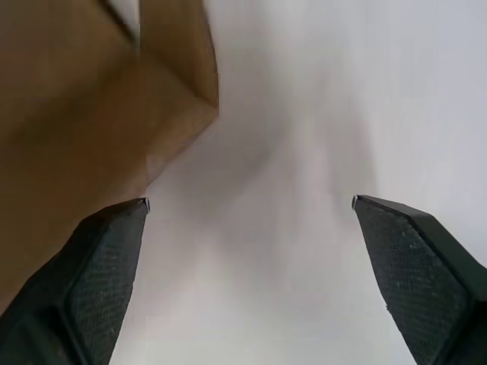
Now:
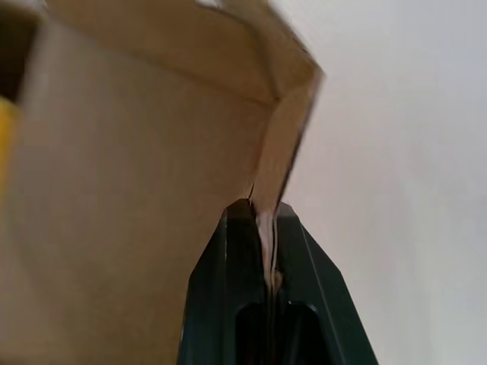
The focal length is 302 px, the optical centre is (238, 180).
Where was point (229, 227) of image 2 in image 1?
on the gripper
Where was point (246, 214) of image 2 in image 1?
on the gripper
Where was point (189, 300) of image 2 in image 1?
on the gripper
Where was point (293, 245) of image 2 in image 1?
on the gripper
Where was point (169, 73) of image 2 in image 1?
out of view
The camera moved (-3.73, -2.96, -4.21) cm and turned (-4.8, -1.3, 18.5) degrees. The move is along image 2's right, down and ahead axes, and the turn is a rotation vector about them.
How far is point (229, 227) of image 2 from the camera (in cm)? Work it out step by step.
In image 1: it moves with the camera, so can't triangulate
Depth ≈ 7.3 cm
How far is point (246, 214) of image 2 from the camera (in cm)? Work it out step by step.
In image 1: it moves with the camera, so can't triangulate
Depth ≈ 7.8 cm
